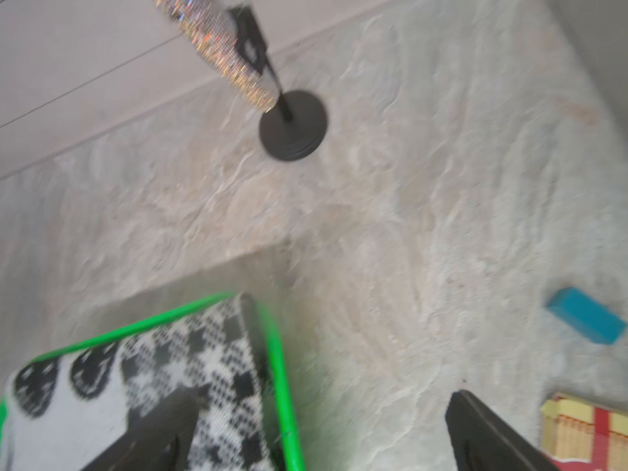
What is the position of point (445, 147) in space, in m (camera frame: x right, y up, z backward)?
(0.178, 0.110, -0.352)

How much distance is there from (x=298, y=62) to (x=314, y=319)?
0.41 metres

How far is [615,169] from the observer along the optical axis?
0.29m

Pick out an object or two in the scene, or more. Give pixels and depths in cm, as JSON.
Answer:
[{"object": "small blue block", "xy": [585, 320], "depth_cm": 24.6}]

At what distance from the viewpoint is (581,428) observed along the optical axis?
0.742 feet

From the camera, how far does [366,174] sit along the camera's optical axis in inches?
14.80

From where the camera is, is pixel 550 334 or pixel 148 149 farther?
pixel 148 149

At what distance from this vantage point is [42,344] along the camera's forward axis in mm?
480

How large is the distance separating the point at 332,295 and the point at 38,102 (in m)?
0.66

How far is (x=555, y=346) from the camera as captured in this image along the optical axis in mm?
260

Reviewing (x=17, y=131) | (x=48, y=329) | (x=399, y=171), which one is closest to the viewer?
(x=399, y=171)

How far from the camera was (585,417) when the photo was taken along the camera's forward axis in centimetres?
22.8

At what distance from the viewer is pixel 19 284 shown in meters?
0.54

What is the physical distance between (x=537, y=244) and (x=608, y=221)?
73 millimetres

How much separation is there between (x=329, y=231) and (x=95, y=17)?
0.47 meters

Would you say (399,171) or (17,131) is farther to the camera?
(17,131)

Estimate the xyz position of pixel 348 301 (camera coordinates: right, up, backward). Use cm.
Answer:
(4.5, -7.9, -33.5)

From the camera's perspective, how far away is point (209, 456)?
245mm
